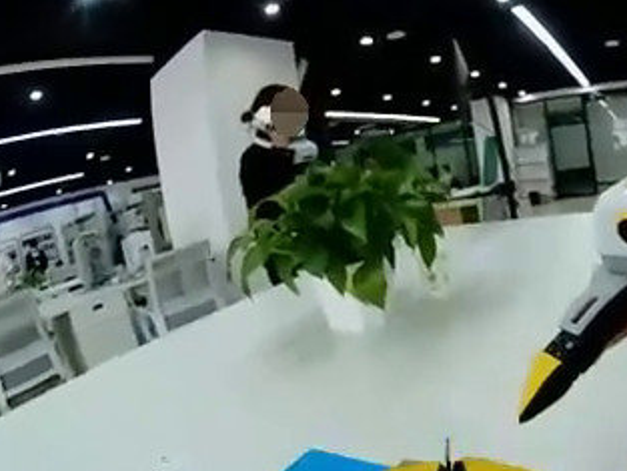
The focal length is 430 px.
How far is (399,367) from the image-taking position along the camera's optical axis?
55.9 cm

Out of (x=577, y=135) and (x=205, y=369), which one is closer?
(x=205, y=369)

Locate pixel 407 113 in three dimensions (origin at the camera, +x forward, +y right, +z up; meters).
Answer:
(5.356, 1.175, 1.629)

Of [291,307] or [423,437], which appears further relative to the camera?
[291,307]

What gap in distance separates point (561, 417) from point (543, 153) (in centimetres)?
551.5

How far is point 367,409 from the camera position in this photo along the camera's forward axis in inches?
18.43

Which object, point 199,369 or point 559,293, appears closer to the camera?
point 559,293

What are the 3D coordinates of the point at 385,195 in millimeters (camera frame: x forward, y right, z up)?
(664, 113, 64)

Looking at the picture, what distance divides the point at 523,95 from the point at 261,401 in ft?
18.265

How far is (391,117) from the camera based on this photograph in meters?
5.438

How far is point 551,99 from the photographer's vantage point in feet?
15.963

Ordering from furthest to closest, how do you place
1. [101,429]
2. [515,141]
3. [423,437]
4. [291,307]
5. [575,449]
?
[515,141] > [291,307] > [101,429] > [423,437] > [575,449]

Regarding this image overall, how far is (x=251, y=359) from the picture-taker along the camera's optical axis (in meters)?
0.743

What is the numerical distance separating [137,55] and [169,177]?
1276mm

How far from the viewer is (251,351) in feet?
2.588

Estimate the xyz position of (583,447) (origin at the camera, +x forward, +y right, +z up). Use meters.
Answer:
(0.276, 0.222, -0.186)

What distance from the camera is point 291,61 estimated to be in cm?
389.0

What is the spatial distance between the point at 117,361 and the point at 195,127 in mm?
2804

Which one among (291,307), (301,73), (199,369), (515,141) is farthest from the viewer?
(515,141)

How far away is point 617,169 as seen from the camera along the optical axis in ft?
14.552

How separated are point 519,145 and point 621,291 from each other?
5.680 metres

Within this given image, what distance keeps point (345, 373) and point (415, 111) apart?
5214 mm

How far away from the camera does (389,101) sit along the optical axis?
5.411 m
